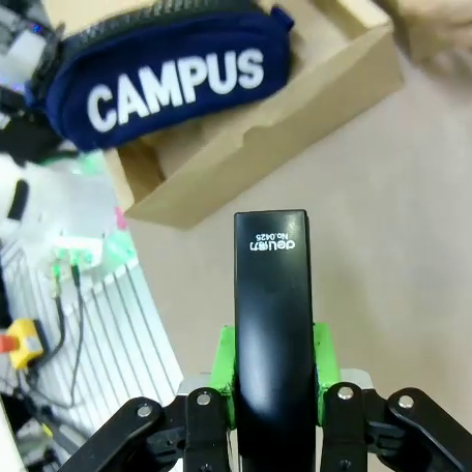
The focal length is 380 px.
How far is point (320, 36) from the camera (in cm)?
31.1
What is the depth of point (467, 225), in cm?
25.4
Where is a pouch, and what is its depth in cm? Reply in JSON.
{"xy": [166, 77], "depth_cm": 27.7}
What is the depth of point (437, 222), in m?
0.265
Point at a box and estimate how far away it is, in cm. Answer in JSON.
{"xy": [233, 144], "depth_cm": 25.7}
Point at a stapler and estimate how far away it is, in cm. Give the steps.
Location: (272, 331)
Opposite edges: (235, 346), (313, 345)
Size in pixels = sqrt((313 - 235)^2 + (346 - 345)^2) = 78 px
Real size: about 2.6 cm
Distance from the camera = focal length * real size / size in pixels = 380 * 2.6 / 78 = 12.7 cm
